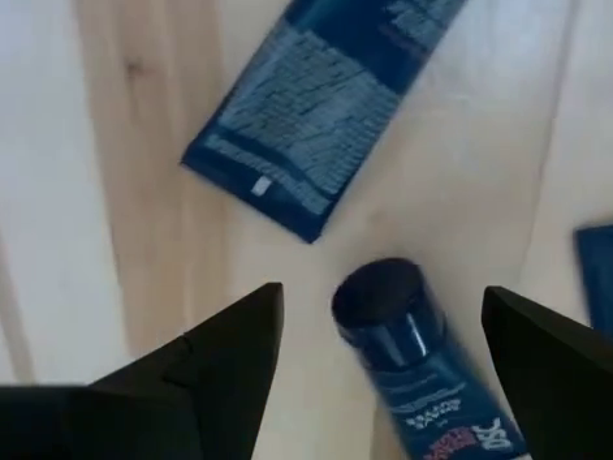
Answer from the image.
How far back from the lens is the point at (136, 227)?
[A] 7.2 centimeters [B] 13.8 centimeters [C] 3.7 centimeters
B
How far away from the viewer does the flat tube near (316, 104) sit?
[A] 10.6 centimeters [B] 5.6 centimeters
A
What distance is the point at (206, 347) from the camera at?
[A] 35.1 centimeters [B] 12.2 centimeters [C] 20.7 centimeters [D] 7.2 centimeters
D
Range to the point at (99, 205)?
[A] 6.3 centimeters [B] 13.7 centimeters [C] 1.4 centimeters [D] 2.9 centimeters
B
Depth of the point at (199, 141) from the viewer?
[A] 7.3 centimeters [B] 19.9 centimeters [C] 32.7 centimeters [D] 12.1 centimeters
D
